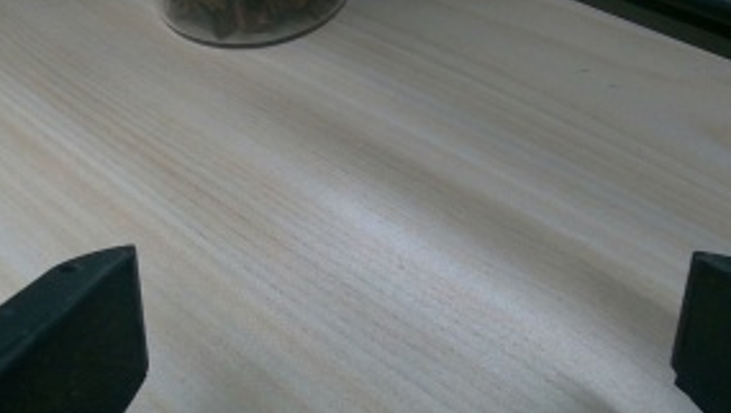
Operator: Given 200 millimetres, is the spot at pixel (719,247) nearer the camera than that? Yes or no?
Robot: yes
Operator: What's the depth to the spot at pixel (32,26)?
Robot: 179 millimetres
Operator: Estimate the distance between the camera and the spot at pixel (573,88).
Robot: 158 millimetres
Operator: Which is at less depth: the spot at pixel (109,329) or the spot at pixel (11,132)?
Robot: the spot at pixel (109,329)
